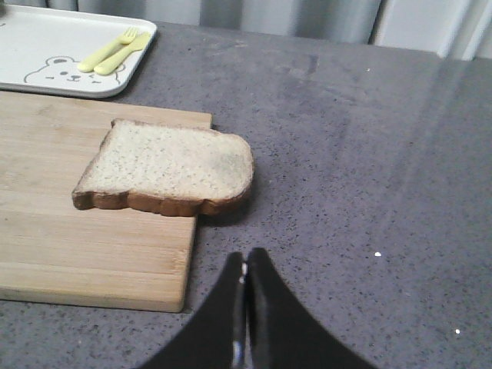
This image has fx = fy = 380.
Question: What's the z-distance of the bread from the camera?
Answer: 322 millimetres

Question: Should the TCP slide left or right to align with the bread?
Answer: Left

Question: whats the distance gripper tips -> the cutting board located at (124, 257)
Answer: 177 millimetres

